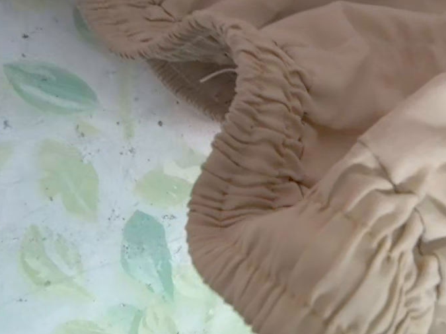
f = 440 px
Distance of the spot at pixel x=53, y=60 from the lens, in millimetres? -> 233
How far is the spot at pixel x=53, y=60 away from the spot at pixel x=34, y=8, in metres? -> 0.022
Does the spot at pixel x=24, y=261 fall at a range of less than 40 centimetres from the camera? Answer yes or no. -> yes
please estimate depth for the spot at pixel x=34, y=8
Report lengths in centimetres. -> 22.8
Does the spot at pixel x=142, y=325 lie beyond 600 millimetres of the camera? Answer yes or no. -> no
